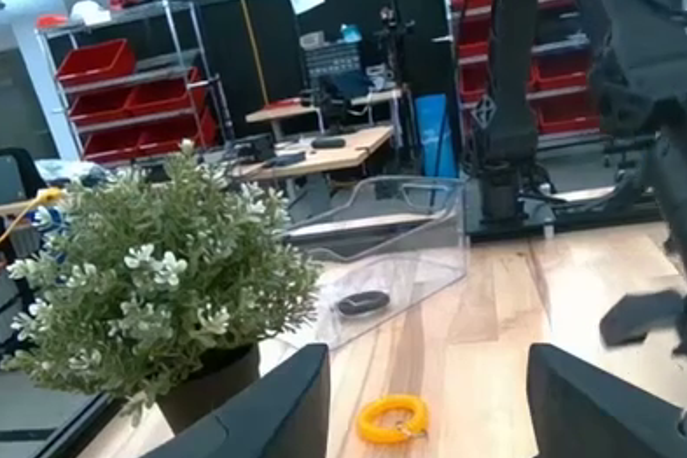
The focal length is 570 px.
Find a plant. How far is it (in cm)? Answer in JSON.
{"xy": [172, 278], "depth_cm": 31.6}
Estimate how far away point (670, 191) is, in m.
0.375
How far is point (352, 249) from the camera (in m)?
0.823
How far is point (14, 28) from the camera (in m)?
4.618
